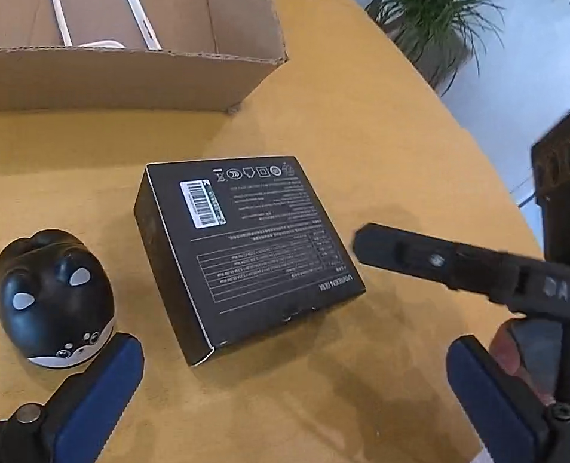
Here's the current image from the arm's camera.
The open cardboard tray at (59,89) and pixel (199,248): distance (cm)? 15.1 centimeters
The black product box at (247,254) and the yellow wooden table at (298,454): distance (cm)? 11.8 centimeters
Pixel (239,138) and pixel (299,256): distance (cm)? 13.7 centimeters
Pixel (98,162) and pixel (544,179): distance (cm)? 27.5 centimeters
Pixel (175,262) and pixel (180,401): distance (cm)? 7.4 centimeters
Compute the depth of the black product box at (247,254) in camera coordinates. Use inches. 7.0 inches
